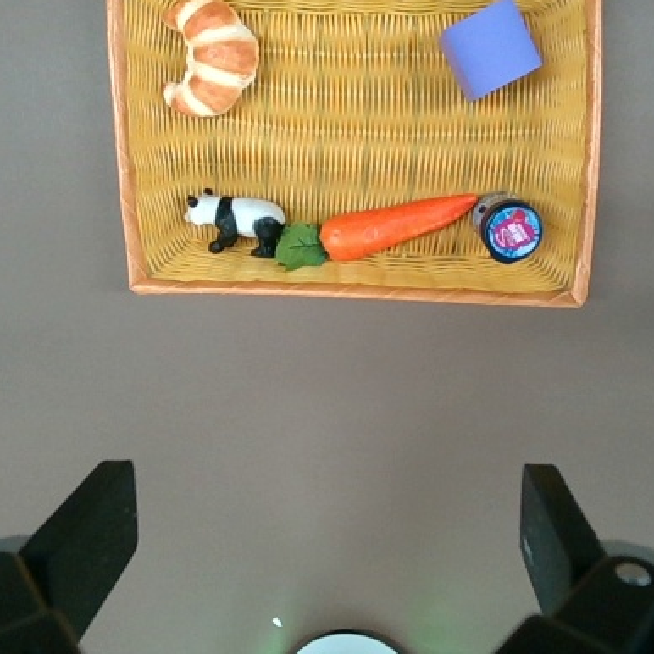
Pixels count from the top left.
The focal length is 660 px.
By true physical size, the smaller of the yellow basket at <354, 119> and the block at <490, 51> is the block.
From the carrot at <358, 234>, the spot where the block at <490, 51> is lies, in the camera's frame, 11 centimetres to the right, 14 centimetres up and 7 centimetres back.
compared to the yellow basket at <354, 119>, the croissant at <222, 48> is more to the left in this shot.
